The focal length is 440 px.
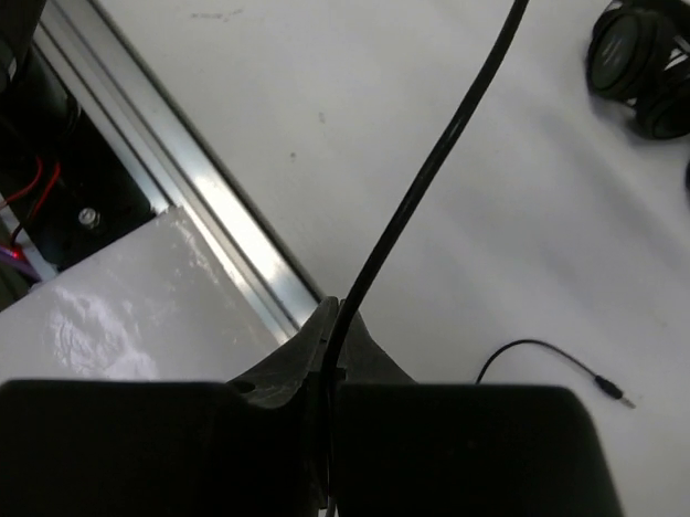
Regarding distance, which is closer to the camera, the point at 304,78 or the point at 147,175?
the point at 147,175

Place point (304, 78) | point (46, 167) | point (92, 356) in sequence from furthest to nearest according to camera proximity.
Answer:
1. point (304, 78)
2. point (46, 167)
3. point (92, 356)

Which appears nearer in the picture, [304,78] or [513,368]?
[513,368]

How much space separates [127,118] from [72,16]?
102mm

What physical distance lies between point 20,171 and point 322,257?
0.201 meters

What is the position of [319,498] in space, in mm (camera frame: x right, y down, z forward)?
(-4, 41, 74)

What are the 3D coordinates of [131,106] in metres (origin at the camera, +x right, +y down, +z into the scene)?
(-0.156, -0.111, 0.317)

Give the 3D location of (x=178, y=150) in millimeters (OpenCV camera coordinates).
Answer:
(-118, -76, 308)

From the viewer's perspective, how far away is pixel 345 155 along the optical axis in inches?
12.83

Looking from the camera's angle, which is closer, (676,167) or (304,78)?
(304,78)

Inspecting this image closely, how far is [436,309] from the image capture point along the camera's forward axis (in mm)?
300

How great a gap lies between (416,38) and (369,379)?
1.201 feet

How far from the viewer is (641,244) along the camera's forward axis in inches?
13.42

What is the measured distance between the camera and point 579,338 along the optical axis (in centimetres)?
30.8

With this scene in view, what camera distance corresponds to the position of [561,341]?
30.6 centimetres

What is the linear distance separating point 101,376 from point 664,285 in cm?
40.4

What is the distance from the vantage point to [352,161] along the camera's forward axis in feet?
1.066

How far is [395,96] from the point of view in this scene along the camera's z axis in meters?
0.348

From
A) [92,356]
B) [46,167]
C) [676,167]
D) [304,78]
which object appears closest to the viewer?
[92,356]

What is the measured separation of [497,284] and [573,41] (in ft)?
0.864

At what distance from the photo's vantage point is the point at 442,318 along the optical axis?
0.979 feet

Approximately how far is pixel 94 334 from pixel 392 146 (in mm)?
240

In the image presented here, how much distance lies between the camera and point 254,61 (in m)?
0.339
